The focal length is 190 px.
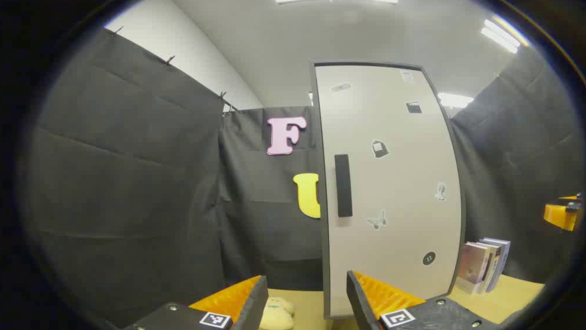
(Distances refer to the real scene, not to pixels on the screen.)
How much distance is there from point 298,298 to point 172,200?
0.801 m

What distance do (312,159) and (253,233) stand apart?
0.669m

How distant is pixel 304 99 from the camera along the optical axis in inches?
126.29

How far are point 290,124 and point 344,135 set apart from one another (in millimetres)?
969

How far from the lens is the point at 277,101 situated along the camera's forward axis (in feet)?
10.807

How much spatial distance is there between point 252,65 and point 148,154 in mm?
2215

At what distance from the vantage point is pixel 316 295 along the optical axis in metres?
0.649

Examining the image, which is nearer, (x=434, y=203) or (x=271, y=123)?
(x=434, y=203)

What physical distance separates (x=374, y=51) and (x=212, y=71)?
1996mm

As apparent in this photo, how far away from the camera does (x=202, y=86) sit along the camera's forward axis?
3.794 ft

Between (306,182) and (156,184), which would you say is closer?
(156,184)

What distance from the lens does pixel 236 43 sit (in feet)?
5.893

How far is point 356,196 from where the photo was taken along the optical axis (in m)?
0.406

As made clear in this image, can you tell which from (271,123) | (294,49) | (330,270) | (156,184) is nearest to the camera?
(330,270)

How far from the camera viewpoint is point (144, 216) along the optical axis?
0.609 metres

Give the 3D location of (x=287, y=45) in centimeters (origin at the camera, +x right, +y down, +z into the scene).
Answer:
(-8.6, -171.1, 190.6)

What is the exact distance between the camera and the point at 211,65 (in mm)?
1727

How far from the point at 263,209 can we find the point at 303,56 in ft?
7.340

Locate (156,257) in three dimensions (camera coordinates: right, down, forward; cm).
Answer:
(-63.4, 45.9, 58.5)

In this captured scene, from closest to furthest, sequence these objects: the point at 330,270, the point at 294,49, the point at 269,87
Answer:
the point at 330,270 < the point at 294,49 < the point at 269,87

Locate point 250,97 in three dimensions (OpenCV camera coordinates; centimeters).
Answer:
(-66.4, -121.1, 272.7)

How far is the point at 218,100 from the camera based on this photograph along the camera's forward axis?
133.8 centimetres
